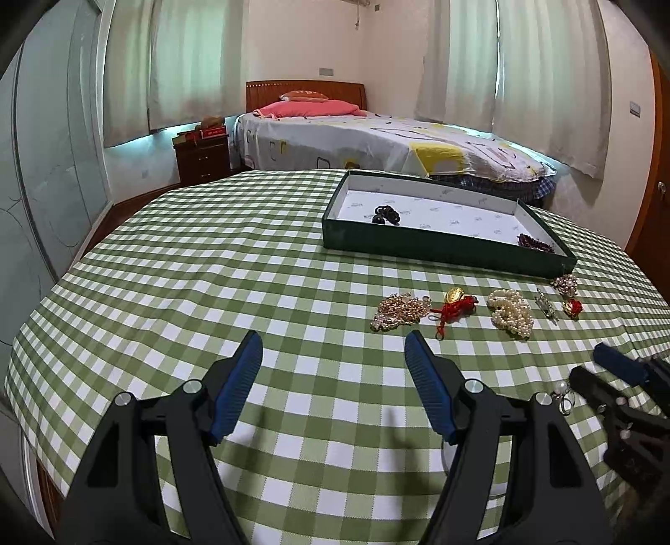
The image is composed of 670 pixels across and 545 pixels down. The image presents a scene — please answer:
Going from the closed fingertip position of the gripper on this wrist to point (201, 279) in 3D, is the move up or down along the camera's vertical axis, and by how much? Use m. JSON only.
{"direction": "up", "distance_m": 0.026}

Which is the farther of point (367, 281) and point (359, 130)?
point (359, 130)

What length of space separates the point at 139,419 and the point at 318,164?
99.1 centimetres

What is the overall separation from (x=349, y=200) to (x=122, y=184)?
2.48m

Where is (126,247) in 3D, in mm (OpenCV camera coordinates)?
(-305, -35, 285)

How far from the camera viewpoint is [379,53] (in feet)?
6.71

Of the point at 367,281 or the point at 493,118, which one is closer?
the point at 367,281

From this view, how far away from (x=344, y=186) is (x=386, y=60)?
2.72 m

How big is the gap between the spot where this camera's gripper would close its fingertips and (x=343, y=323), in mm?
64

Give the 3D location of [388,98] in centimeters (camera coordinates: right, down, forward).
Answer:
(58.0, -183.1, 224.9)

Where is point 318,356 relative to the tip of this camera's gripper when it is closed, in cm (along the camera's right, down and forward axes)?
(-1.0, 2.4, 3.8)

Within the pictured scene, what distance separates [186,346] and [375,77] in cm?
310.1

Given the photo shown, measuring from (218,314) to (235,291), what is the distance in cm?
3.1

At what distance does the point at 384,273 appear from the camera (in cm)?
24.6

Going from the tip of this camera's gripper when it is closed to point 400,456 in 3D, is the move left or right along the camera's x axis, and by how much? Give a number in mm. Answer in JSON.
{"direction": "right", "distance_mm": 37}

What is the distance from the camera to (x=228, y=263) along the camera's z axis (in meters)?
0.25

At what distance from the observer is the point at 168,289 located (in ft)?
0.71

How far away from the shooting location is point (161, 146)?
5.713ft

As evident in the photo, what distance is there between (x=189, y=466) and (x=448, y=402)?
7.7cm

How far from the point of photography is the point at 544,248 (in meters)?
0.28

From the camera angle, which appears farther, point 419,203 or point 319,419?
point 419,203

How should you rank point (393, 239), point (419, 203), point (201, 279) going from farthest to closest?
point (419, 203)
point (393, 239)
point (201, 279)

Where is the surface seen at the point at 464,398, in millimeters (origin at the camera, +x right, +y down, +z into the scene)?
(42, 41, 68)

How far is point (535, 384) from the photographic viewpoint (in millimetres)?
135

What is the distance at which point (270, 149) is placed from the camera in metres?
1.33

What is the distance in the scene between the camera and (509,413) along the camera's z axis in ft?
0.20

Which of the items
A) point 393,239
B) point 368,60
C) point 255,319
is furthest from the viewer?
point 368,60
